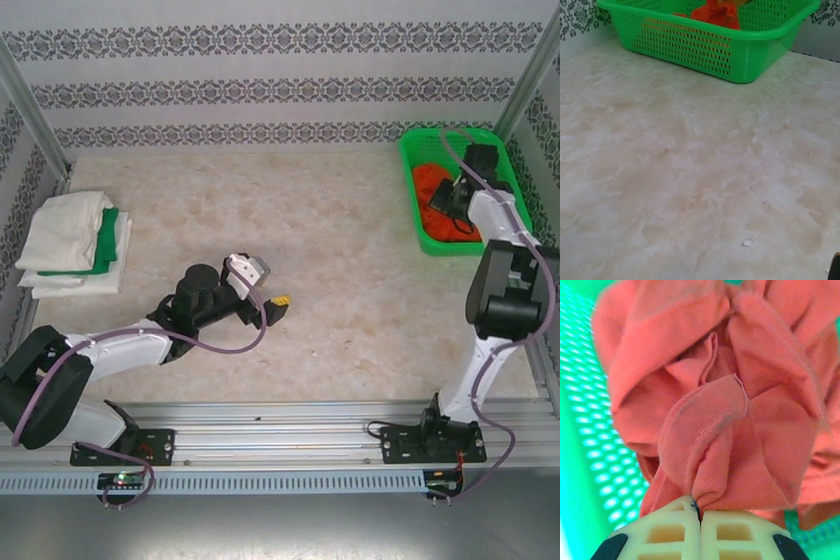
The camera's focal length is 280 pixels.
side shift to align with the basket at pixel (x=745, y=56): right 3.3 inches
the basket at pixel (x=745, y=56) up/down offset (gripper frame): up 1.1 inches
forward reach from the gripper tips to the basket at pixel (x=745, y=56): 14.9 inches
